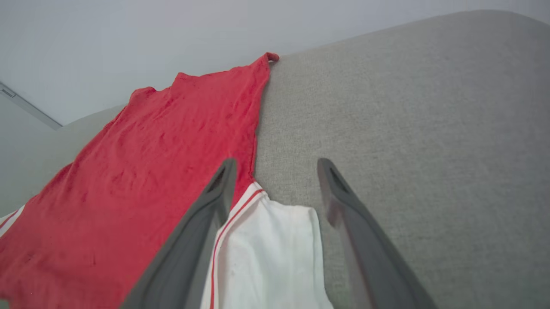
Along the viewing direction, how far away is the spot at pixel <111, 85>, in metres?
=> 0.684
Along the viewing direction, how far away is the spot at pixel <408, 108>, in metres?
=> 0.208
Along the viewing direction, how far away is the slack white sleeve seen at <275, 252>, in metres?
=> 0.160
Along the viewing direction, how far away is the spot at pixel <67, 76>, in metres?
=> 0.663
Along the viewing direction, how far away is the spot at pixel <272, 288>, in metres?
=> 0.147
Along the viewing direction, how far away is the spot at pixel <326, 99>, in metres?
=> 0.251
